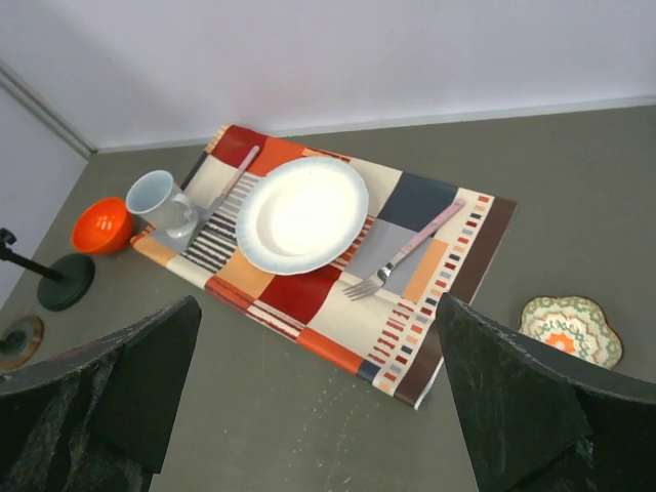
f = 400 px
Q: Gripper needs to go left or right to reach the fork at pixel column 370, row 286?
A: Right.
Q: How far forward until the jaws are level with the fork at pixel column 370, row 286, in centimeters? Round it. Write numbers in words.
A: Twenty-three centimetres.
